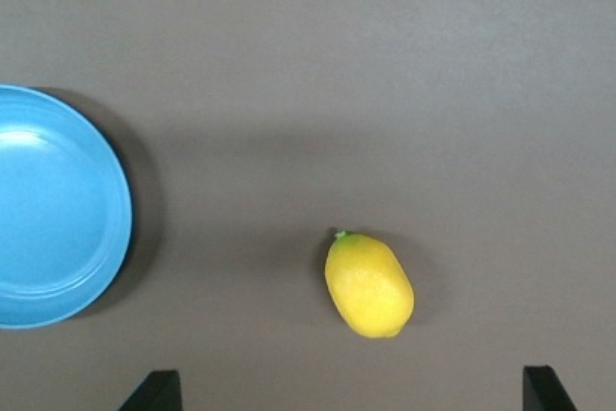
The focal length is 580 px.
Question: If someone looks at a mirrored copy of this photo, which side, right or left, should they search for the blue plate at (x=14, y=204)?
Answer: right

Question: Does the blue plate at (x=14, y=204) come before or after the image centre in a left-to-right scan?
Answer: before

